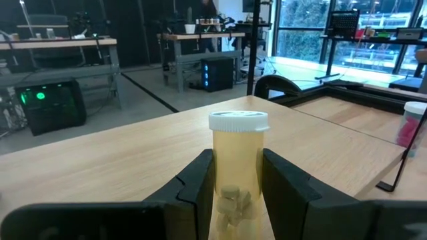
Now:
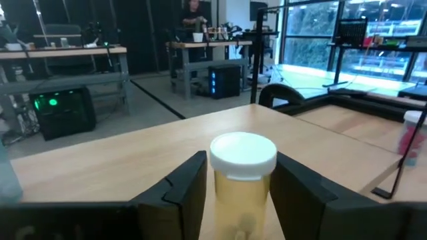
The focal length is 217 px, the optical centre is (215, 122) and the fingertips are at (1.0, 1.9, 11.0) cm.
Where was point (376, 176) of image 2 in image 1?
[382, 169]
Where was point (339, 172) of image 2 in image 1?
[343, 165]
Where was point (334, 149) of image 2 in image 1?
[337, 140]
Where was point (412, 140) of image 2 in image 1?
[417, 132]
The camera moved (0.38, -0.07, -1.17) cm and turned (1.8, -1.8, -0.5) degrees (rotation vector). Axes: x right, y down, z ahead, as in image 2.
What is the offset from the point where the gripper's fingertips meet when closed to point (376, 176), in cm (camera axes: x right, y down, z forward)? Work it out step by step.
Match in image 1: (382, 169)
Lens distortion: small
Without the rotation = (382, 169) rotated by (-1.8, 1.8, 0.5) degrees = (394, 179)
Disparity in x = 394 - 376 = 18 px
Pixels from centre = 394 - 215 = 179 px
Depth = (focal length × move right - pixels from centre × move ahead) / disparity = (217 × 0.38 - 179 × (-1.17)) / 18 = (82.46 - (-209.43)) / 18 = 291.89 / 18 = 16.2 cm
Right of the camera ≈ 12.2 cm
Down from the camera ≈ 4.1 cm
From the fingertips = (right, down, depth) - fingertips = (12.2, 4.1, 16.2) - (1.0, 1.9, 11.0) = (11.2, 2.2, 5.2) cm
Between the fingers? no
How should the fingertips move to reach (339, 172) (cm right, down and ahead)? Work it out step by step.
Match in image 1: (343, 165)
Lens distortion: small
Without the rotation = (343, 165) rotated by (-1.8, 1.8, 0.5) degrees = (353, 174)
Disparity in x = 353 - 339 = 14 px
Pixels from centre = 353 - 215 = 138 px
Depth = (focal length × move right - pixels from centre × move ahead) / disparity = (217 × 0.38 - 138 × (-1.17)) / 14 = (82.46 - (-161.46)) / 14 = 243.92 / 14 = 17.4 cm
Right of the camera ≈ 10.1 cm
Down from the camera ≈ 4.1 cm
From the fingertips = (right, down, depth) - fingertips = (10.1, 4.1, 17.4) - (1.0, 1.9, 11.0) = (9.1, 2.2, 6.4) cm
Between the fingers? no
